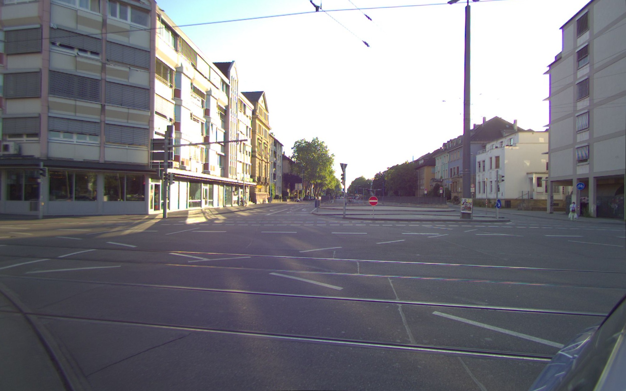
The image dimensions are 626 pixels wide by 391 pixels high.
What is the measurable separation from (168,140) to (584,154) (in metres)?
37.8

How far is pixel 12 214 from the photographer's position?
21773 mm

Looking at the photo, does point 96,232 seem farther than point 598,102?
No

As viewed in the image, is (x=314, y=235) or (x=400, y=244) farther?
(x=314, y=235)

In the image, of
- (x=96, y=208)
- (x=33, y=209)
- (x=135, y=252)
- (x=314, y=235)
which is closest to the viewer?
(x=135, y=252)

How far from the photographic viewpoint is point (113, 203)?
24808 mm

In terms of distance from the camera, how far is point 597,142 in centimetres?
2945

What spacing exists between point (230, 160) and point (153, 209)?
1718 centimetres

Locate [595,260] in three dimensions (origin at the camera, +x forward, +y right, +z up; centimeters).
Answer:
(795, 705, -162)

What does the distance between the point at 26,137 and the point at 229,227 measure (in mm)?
20793

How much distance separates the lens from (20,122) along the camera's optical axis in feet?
73.5

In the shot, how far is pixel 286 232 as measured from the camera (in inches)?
510

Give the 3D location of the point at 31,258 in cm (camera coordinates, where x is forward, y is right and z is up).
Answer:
(725, -622, -145)

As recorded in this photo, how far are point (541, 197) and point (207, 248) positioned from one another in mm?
52533

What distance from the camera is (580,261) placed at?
7.78 meters

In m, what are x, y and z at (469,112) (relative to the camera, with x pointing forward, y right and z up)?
(20.20, 10.07, 4.74)

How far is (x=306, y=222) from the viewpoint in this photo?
18557 millimetres

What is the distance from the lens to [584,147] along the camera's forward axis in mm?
31211

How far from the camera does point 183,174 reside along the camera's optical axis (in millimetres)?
30042

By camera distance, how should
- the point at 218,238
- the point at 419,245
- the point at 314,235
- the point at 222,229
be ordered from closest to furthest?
the point at 419,245, the point at 218,238, the point at 314,235, the point at 222,229

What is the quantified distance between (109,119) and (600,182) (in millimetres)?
45623

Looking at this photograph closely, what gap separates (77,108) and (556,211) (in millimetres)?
46670

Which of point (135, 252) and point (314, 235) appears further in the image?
point (314, 235)
